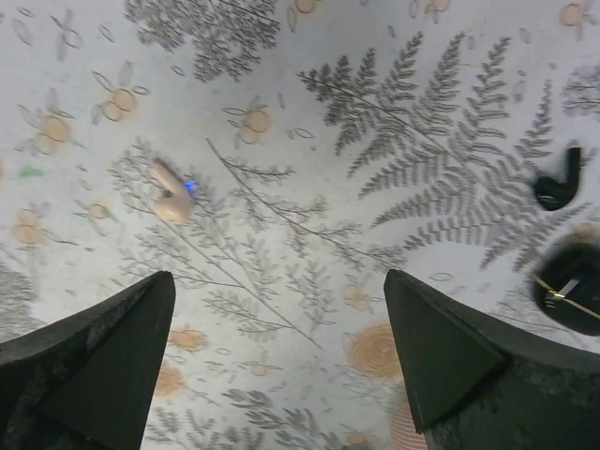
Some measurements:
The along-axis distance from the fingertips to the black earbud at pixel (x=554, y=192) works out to 2 inches.
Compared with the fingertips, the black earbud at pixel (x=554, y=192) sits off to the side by 5 inches to the right.
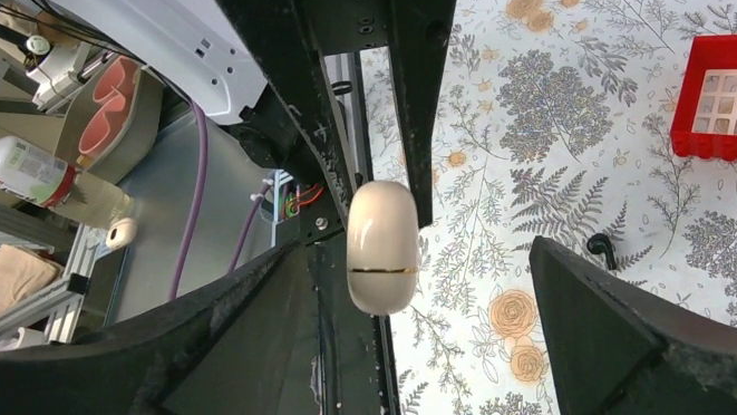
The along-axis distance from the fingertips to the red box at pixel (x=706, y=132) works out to 7 inches.
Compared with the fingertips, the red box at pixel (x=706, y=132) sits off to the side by 8 inches to the right.
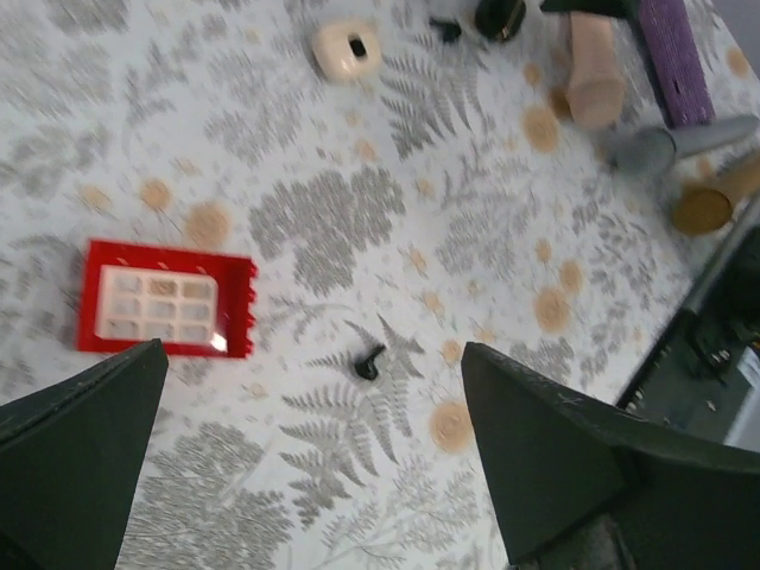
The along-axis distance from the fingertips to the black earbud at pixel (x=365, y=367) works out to 4 inches.
